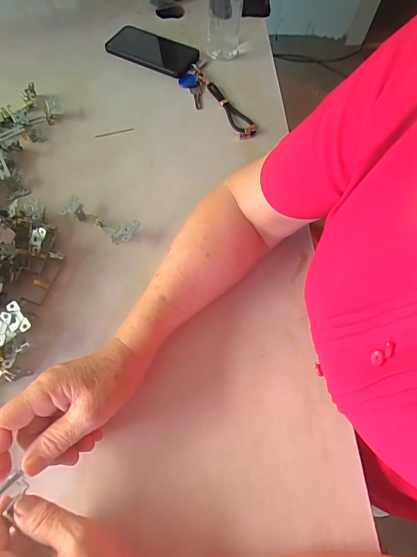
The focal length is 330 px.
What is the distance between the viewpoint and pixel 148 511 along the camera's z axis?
0.316 m

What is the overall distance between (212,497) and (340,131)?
352 millimetres

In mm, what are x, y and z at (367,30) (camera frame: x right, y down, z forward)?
(865, -1346, 1810)

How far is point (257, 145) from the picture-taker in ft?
1.725

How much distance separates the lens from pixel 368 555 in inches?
12.03

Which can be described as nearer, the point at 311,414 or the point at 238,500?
the point at 238,500

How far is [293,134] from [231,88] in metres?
0.323

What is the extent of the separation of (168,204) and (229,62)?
340mm

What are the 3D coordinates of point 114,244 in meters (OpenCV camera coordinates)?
(-0.127, -0.047, 0.446)

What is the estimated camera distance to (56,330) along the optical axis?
38.9cm

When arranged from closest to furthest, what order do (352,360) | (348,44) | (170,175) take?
(352,360), (170,175), (348,44)

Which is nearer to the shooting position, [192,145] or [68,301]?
[68,301]

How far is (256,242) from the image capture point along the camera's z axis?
402mm

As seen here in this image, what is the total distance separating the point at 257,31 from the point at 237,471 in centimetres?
75.5

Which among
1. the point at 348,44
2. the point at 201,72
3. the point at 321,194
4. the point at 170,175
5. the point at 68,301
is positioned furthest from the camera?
the point at 348,44

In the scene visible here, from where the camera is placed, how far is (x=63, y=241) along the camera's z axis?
0.444m

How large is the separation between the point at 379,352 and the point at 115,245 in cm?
33.3

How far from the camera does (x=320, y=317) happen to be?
0.306 meters

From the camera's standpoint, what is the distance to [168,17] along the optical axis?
2.302 ft

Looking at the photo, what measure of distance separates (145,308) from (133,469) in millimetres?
159

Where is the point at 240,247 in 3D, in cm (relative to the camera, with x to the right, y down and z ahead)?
(3.6, -3.7, 38.4)

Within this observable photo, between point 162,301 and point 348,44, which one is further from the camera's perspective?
point 348,44

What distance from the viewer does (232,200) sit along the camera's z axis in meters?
0.386
